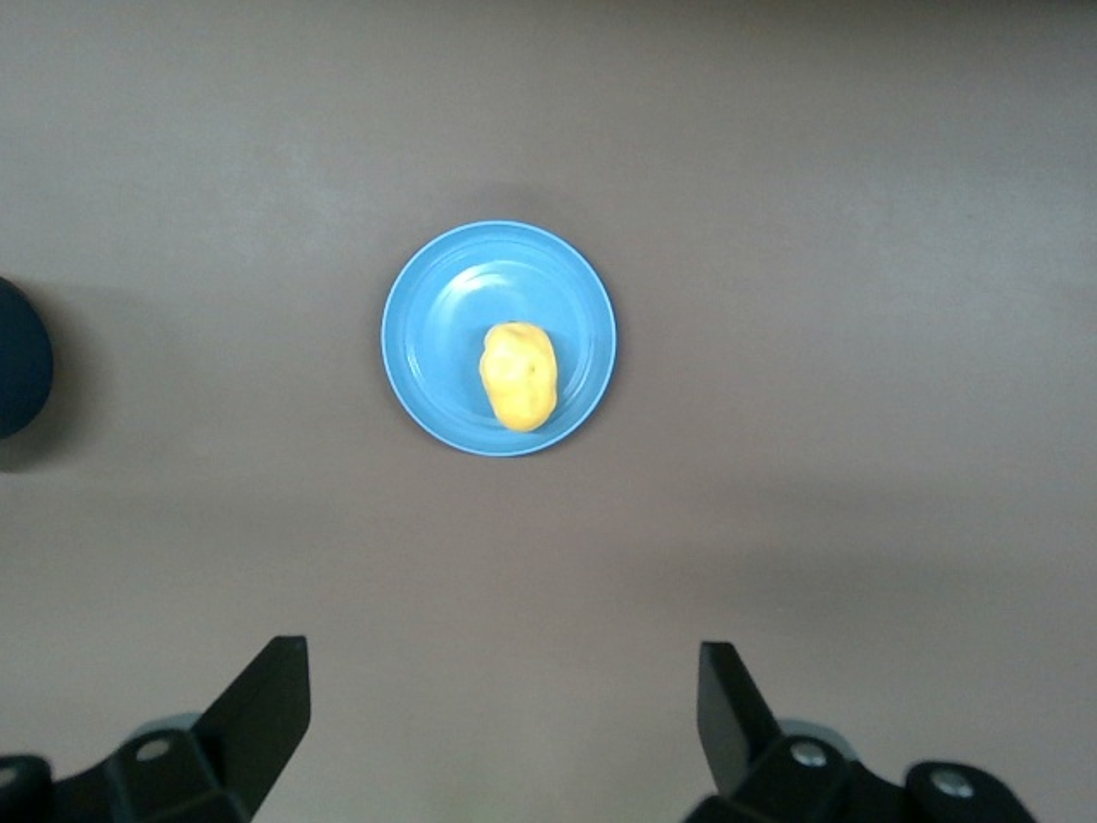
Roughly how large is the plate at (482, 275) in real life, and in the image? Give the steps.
True span ~ 19.9 cm
Edges: (498, 222), (498, 455)
Span in pixels = 455 - 222 = 233 px
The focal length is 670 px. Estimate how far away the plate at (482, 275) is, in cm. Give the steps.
Depth = focal length * true span / span in pixels = 670 * 19.9 / 233 = 57.2 cm
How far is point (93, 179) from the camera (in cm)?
57.5
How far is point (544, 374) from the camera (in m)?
0.545
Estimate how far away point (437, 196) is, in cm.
57.2
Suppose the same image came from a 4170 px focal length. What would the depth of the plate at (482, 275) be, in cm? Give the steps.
Depth = focal length * true span / span in pixels = 4170 * 19.9 / 233 = 356.2 cm
